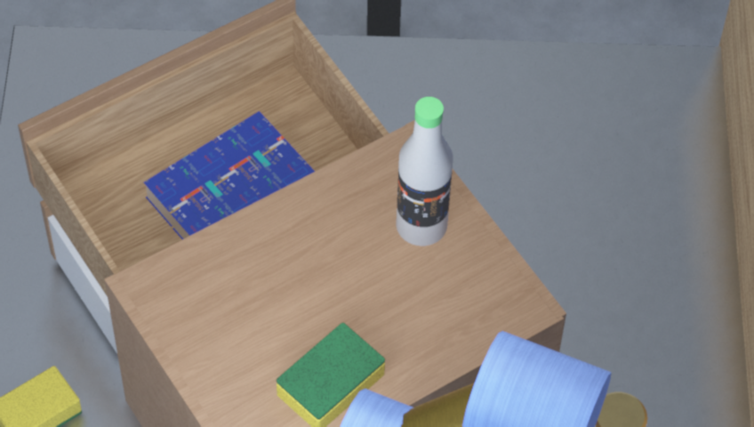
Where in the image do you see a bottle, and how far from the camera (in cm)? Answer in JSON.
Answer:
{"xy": [424, 178], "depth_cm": 233.8}

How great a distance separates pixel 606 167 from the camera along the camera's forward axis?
9.436ft

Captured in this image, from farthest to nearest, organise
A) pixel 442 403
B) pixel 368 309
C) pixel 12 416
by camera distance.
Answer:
pixel 12 416
pixel 368 309
pixel 442 403

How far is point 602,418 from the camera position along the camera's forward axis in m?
2.531

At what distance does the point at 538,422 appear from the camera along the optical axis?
203.7 cm

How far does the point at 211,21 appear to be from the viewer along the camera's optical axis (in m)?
4.066

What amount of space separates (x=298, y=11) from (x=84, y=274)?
153.6cm

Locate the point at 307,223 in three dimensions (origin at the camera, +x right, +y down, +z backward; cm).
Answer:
(-8.1, 1.2, -246.9)

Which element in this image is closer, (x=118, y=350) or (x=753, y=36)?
(x=118, y=350)

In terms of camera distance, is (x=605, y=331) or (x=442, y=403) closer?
(x=442, y=403)

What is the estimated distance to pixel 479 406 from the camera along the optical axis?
2.051 meters

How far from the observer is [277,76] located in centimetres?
275.6

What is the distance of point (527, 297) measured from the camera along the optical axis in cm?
241.9

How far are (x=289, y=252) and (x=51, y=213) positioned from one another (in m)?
0.390

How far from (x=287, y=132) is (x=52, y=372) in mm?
424

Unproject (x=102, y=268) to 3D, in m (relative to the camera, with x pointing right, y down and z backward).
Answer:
(-0.325, 0.065, -2.515)

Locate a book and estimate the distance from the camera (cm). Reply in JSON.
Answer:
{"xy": [225, 176], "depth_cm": 262.8}

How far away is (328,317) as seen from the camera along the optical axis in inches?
94.52

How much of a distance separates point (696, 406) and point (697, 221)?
279 millimetres
